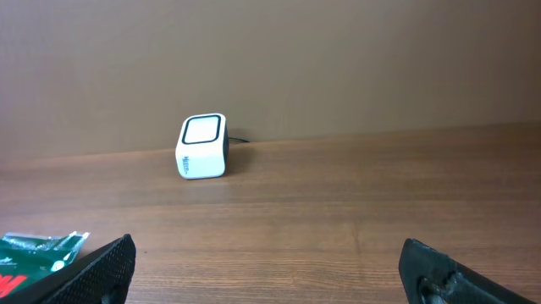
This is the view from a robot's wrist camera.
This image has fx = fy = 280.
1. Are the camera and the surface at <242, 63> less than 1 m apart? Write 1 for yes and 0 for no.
1
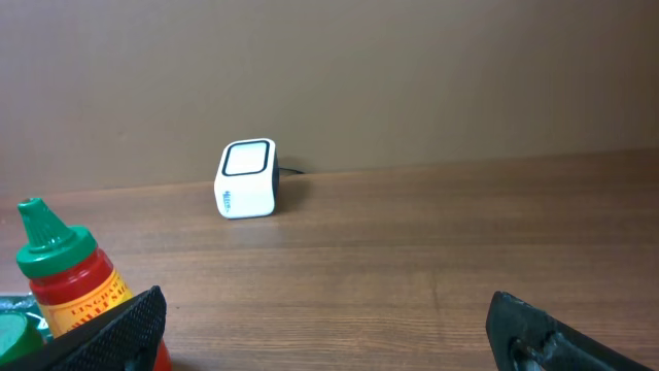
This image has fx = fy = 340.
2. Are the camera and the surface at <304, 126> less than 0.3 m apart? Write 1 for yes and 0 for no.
0
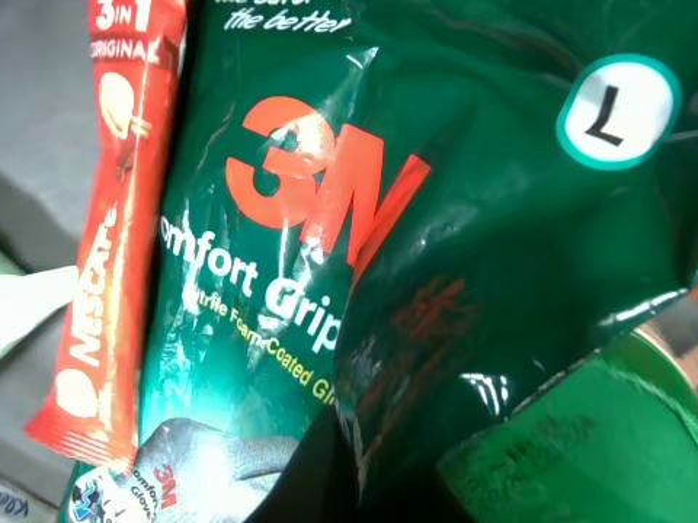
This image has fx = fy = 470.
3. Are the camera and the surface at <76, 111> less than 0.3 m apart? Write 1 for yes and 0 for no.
1
